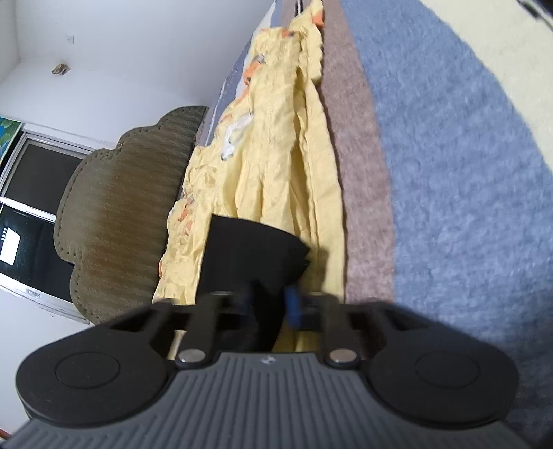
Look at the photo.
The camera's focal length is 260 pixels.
### Looking at this photo, what's the depth of the point at x=272, y=84? Report lengths in inches.
11.4

### Looking at this photo, what's the depth of the point at x=51, y=257? Report lengths in inches.
46.7

### Looking at this photo, what's the depth of the point at x=303, y=79? Report lengths in inches.
10.6

### Looking at this photo, what's the depth of the point at x=177, y=194? Report lengths in inches.
64.3

### Looking at this photo, what's the depth of the point at x=397, y=171? Report lengths in inches.
5.4

### Looking at this photo, what's the depth of the point at x=144, y=163? Report lengths in inches.
62.0

### Let me know the depth of the point at x=137, y=173. Report lengths in inches.
60.2

